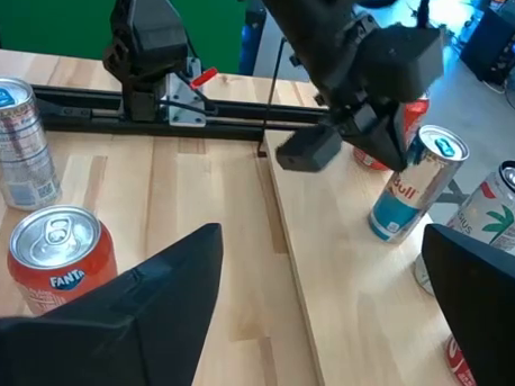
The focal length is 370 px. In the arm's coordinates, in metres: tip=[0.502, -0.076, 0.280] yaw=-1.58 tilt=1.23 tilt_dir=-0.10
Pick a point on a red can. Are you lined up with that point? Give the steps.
Red can: at (61, 256)
Where the gripper would land if lowered straight down: below the picture
Offset right in the picture ≈ -0.139 m
Offset up in the picture ≈ 0.081 m
Picture right, in the arm's axes = (cos(yaw), sin(yaw)) = (cos(-1.58), sin(-1.58)) = (-0.009, -1.000)
Picture up, in the arm's axes = (-sin(yaw), cos(yaw)) = (1.000, -0.009)
Move = offset right × picture right + offset up × picture up = -0.139 × (-0.009, -1.000) + 0.081 × (1.000, -0.009) = (0.082, 0.138) m
Target = tip + move = (0.502, -0.076) + (0.082, 0.138) = (0.584, 0.062) m
Distance to move = √(0.082² + 0.138²) = 0.161 m
Lined up (within 0.02 m)? 0.161 ≥ 0.02, so no
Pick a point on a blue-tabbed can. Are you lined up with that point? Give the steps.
Blue-tabbed can: at (416, 185)
Where the gripper would land if lowered straight down: below the picture
Offset right in the picture ≈ 0.141 m
Offset up in the picture ≈ 0.202 m
Picture right, in the arm's axes = (cos(yaw), sin(yaw)) = (cos(-1.58), sin(-1.58)) = (-0.009, -1.000)
Picture up, in the arm's axes = (-sin(yaw), cos(yaw)) = (1.000, -0.009)
Move = offset right × picture right + offset up × picture up = 0.141 × (-0.009, -1.000) + 0.202 × (1.000, -0.009) = (0.201, -0.143) m
Target = tip + move = (0.502, -0.076) + (0.201, -0.143) = (0.703, -0.219) m
Distance to move = √(0.201² + (-0.143)²) = 0.247 m
Lined up (within 0.02 m)? 0.247 ≥ 0.02, so no
